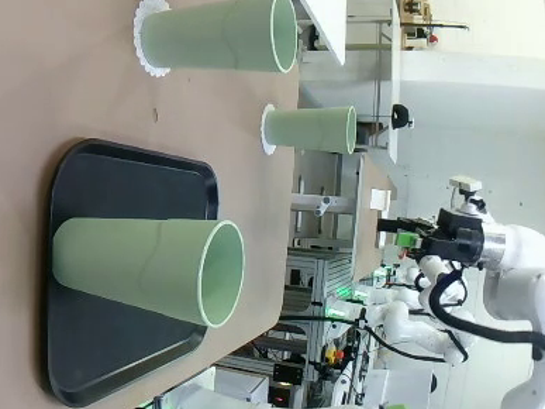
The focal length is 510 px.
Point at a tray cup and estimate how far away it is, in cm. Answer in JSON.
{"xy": [149, 268], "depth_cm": 38.4}
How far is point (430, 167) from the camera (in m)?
5.090
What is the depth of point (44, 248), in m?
0.434
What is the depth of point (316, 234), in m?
3.988
